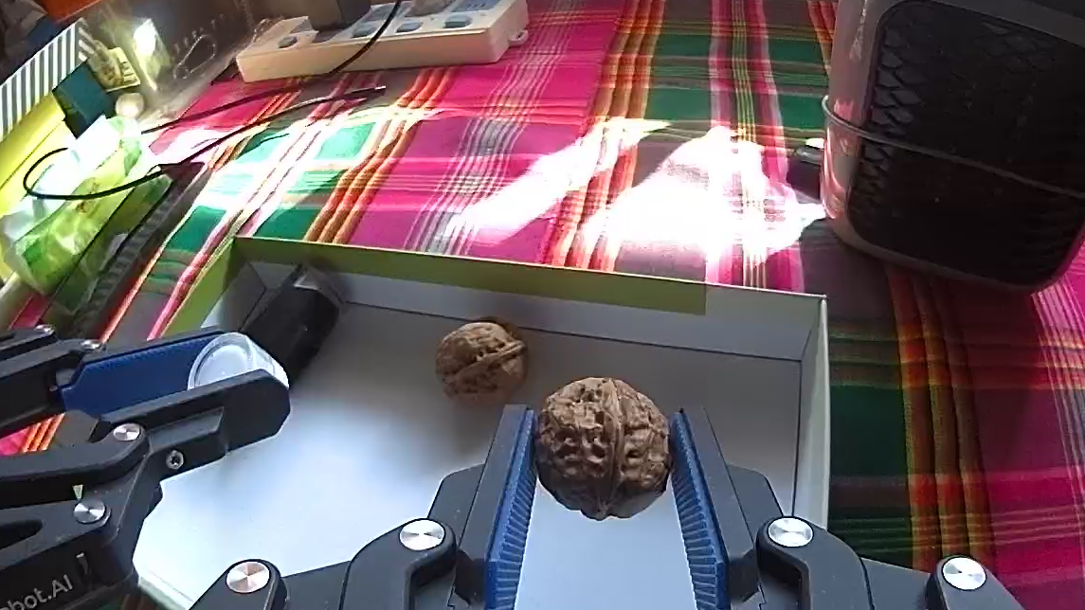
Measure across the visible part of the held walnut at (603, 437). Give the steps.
Real size ≈ 2.9 cm
Edges: (603, 377), (603, 519)
Apparent size = 519 - 377 = 142 px
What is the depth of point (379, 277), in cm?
21.3
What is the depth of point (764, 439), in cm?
17.5
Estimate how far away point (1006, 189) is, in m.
0.162
